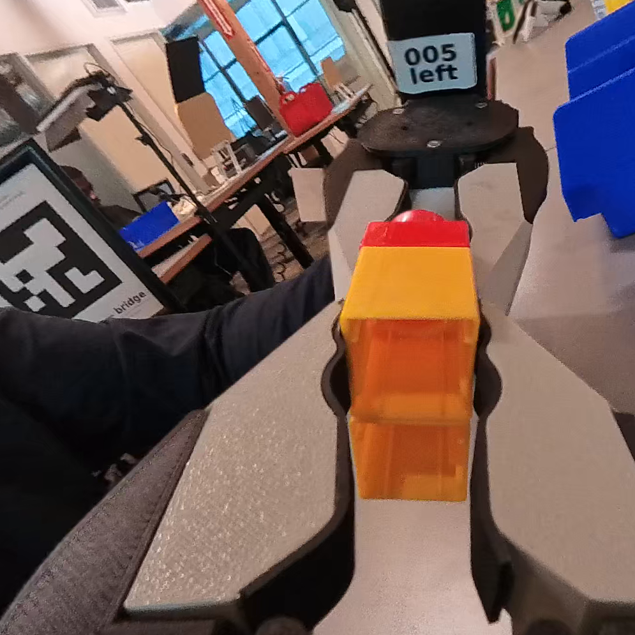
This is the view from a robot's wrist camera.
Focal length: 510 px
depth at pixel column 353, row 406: 12.3 cm.
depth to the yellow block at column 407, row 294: 12.0 cm.
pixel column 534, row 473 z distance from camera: 7.4 cm.
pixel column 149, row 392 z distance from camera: 48.1 cm.
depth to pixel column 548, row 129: 62.2 cm.
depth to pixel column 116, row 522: 7.7 cm.
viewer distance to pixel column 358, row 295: 12.3 cm.
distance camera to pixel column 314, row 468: 8.1 cm.
